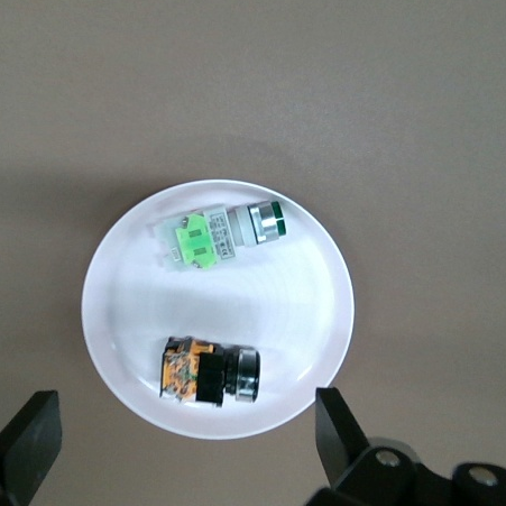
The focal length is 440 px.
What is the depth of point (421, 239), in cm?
30.2
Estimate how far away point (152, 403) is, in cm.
31.5
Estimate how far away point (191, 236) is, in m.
0.28
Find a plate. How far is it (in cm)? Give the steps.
Position in the image: (278, 299)
Edges: (82, 309), (352, 309)
Size in pixels = 352 - 82 = 270 px
Actual size: about 18.4 cm
Distance = focal length * actual size / size in pixels = 440 * 18.4 / 270 = 30.0 cm
